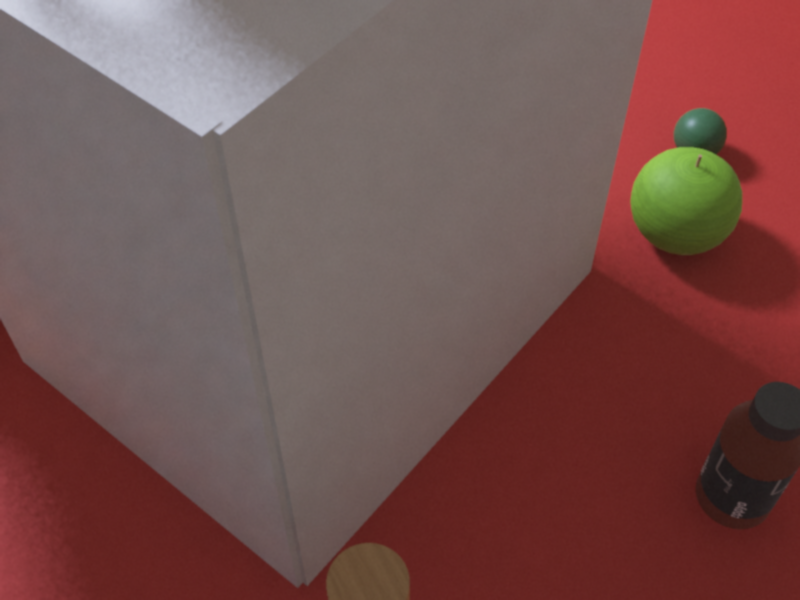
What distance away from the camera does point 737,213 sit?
730 mm

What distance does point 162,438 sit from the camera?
0.601m

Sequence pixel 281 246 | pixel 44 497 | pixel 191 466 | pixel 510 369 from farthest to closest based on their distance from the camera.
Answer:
pixel 510 369, pixel 44 497, pixel 191 466, pixel 281 246

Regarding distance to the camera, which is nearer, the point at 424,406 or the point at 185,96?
the point at 185,96

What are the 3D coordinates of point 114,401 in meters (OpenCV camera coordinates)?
(-0.167, 0.059, 0.619)

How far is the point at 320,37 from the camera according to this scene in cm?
35.4

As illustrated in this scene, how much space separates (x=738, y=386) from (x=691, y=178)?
0.470ft

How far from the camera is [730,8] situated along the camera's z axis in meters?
0.935

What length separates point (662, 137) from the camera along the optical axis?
84.0cm

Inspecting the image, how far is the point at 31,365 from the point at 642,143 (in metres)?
0.485

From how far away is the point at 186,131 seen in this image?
331 mm

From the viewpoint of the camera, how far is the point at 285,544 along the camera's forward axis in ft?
1.885

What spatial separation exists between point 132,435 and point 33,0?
0.337 metres

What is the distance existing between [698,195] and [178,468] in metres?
0.384

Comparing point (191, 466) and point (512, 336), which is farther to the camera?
point (512, 336)

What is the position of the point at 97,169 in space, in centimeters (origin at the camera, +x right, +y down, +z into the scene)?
(-11.4, -4.9, 40.0)

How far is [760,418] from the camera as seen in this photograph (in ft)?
1.859
